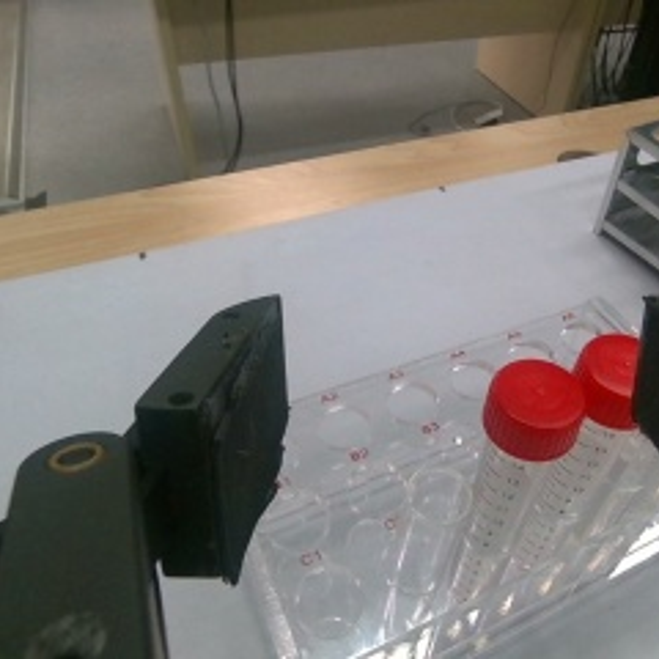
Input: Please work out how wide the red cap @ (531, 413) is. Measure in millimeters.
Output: ~20 millimeters.
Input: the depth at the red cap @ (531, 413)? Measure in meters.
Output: ~0.123 meters.
